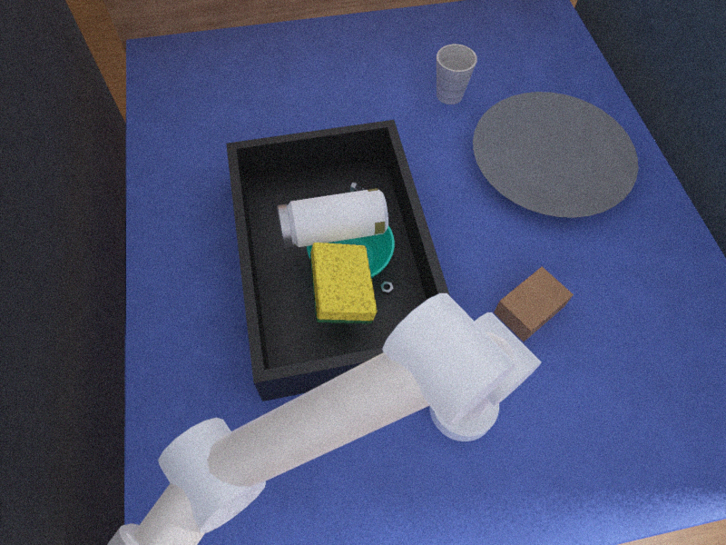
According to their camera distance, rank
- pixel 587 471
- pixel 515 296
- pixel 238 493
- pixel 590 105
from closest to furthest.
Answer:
pixel 238 493
pixel 587 471
pixel 515 296
pixel 590 105

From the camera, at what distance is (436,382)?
36.8 cm

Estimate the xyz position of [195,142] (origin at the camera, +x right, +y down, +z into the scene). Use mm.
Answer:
(-282, -219, 938)

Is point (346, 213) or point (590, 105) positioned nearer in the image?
point (346, 213)

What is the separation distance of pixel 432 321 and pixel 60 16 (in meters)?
0.932

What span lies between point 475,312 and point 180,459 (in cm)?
46.4

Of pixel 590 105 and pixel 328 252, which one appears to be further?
pixel 590 105

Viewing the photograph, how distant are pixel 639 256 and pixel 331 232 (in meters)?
0.470

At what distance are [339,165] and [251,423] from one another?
0.551 meters

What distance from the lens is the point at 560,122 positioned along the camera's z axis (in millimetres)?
965

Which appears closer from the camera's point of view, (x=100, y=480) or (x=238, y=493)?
(x=238, y=493)

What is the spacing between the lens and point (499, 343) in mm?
481

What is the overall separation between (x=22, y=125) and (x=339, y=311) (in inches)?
19.27

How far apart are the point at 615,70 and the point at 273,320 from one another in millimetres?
864

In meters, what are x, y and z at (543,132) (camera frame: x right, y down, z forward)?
(0.309, -0.241, 0.957)

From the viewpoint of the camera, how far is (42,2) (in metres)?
0.881

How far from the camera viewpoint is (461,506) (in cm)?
66.5

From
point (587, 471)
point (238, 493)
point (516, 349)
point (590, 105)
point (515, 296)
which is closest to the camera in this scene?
point (238, 493)

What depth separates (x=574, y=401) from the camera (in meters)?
0.731

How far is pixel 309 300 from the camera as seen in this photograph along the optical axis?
79.3cm

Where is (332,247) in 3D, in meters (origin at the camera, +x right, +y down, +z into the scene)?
(-0.041, -0.034, 0.749)

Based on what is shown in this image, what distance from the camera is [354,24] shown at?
109.2cm

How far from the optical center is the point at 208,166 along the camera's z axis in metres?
0.912
